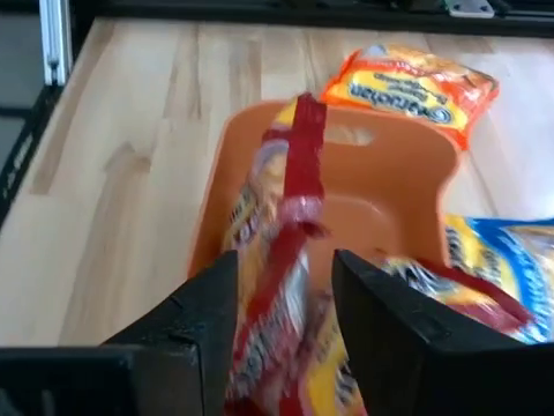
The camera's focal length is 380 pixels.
Would the gripper have to move left or right to meet the blue Maruchan packet at (526, 254)? Answer in a sentence. Answer: That's right.
5 cm forward along the gripper axis — would that still leave it short of the blue Maruchan packet at (526, 254)? (Y/N) Answer: Y
